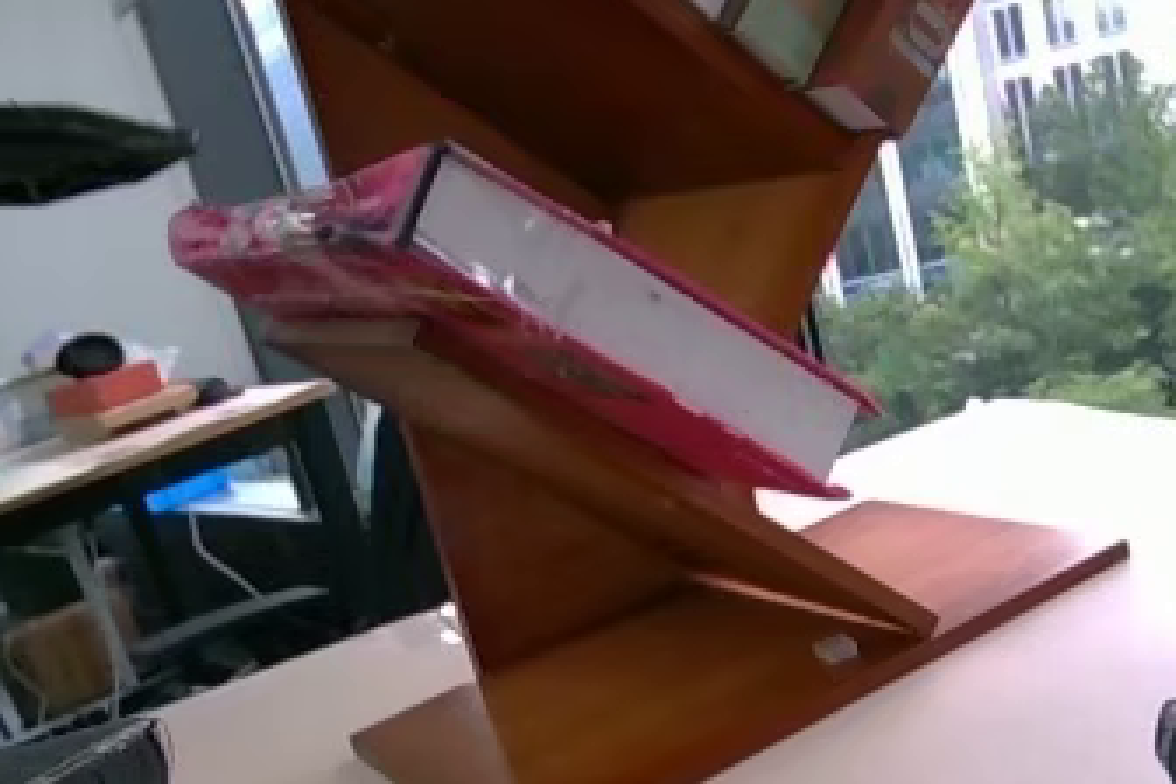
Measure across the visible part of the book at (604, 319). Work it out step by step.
True size ≈ 18.7 cm
Opposite edges: (252, 207), (872, 405)
Size in the image = √((872 - 252)² + (405 - 207)²) = 651 px
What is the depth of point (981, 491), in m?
0.656
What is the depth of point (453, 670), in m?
0.642
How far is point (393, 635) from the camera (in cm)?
72.8
